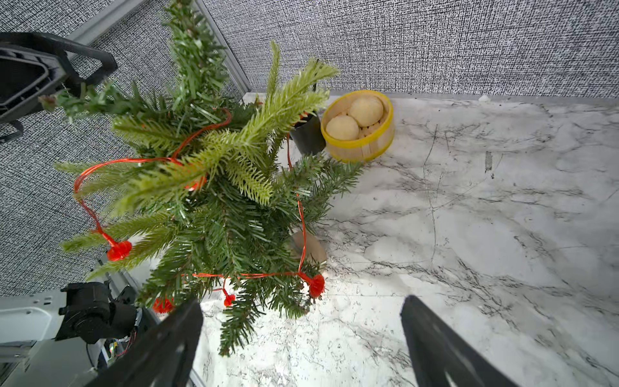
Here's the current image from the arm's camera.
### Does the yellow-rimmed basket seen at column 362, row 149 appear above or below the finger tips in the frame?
above

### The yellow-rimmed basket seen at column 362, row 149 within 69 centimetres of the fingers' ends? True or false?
true

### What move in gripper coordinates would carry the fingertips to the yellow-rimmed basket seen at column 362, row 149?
right by 12.8 centimetres, down by 5.3 centimetres, forward by 39.5 centimetres

